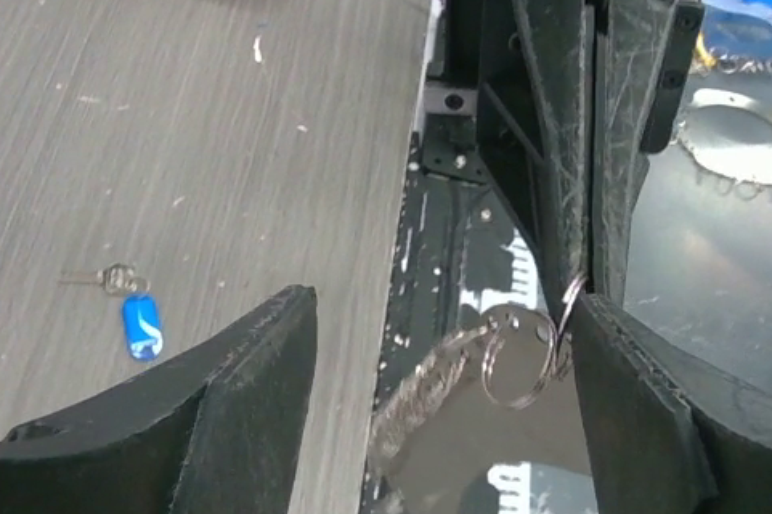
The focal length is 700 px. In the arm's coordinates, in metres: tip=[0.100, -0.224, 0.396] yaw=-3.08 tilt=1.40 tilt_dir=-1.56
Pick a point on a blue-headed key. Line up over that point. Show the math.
Blue-headed key: at (142, 326)
Where the gripper would land: (283, 508)
Error right in the picture ≈ -0.112 m
Error up in the picture ≈ 0.113 m
Picture right, in the arm's axes = (cos(yaw), sin(yaw)) = (cos(-3.08), sin(-3.08)) = (-0.998, -0.062)
Picture up, in the arm's axes = (-sin(yaw), cos(yaw)) = (0.062, -0.998)
Move = error right × picture right + error up × picture up = -0.112 × (-0.998, -0.062) + 0.113 × (0.062, -0.998) = (0.119, -0.106) m
Goal = tip + move = (0.100, -0.224) + (0.119, -0.106) = (0.219, -0.330) m
Distance to move = √(0.119² + (-0.106)²) = 0.159 m
Lined up already (within 0.02 m)? 0.159 ≥ 0.02, so no
